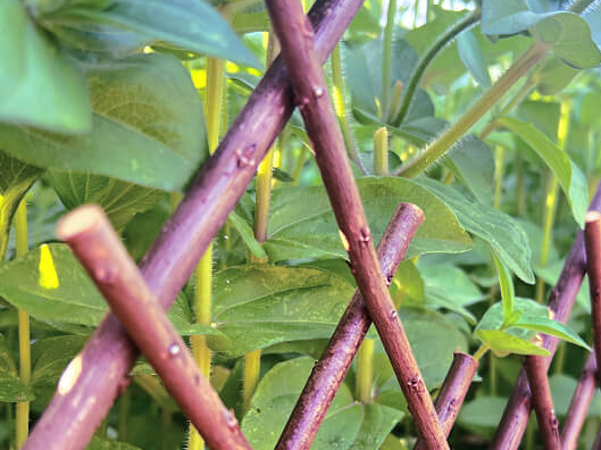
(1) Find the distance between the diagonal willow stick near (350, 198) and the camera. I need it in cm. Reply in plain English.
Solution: About 30.2 cm from the camera.
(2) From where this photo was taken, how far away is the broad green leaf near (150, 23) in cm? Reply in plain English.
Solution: It's roughly 25.0 cm from the lens.
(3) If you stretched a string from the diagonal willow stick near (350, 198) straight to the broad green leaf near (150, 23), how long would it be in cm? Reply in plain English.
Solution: Looks like 7.9 cm.
